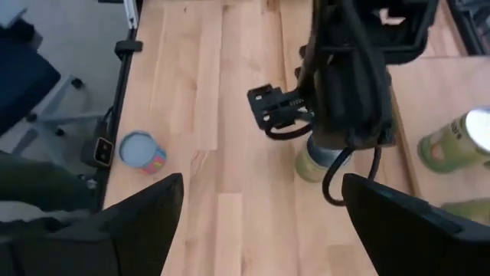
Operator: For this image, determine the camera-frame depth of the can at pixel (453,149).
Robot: The depth is 0.338 m.
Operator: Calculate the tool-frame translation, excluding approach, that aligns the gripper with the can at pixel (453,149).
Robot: Move 0.275 m to the right and 0.074 m down.
